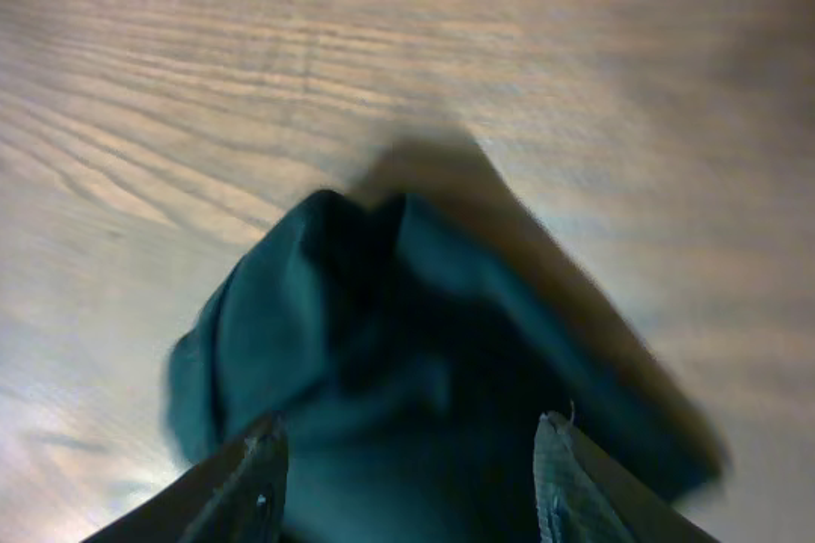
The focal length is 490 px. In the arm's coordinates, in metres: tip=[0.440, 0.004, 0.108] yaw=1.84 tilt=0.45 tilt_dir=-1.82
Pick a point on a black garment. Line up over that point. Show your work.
Black garment: pixel (375, 332)
Going straight down, the gripper lands at: (518, 305)
Offset right in the picture ≈ -0.048 m
Offset up in the picture ≈ -0.009 m
Picture right, in the arm's axes = (cos(yaw), sin(yaw)) = (cos(1.84), sin(1.84)) = (-0.266, 0.964)
Picture up, in the arm's axes = (-sin(yaw), cos(yaw)) = (-0.964, -0.266)
Move = offset right · picture right + offset up · picture up = -0.048 · (-0.266, 0.964) + (-0.009) · (-0.964, -0.266) = (0.021, -0.044) m
Target = tip + move = (0.440, 0.004) + (0.021, -0.044) = (0.461, -0.040) m
Distance to move = √(0.021² + (-0.044)²) = 0.049 m
Lined up before the move (within 0.02 m)? 0.049 ≥ 0.02, so no
